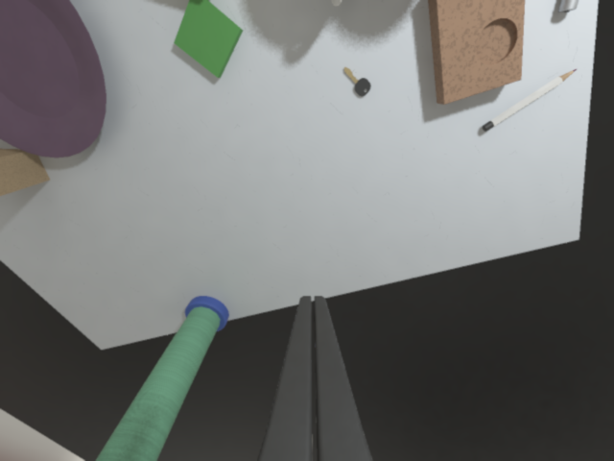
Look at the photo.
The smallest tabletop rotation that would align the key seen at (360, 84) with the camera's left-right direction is 42 degrees.
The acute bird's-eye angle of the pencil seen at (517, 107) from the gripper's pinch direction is 38 degrees.
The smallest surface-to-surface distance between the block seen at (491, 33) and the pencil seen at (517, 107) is 1.2 inches.
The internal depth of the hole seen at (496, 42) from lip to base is 0.3 inches.
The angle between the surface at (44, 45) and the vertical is 90 degrees.
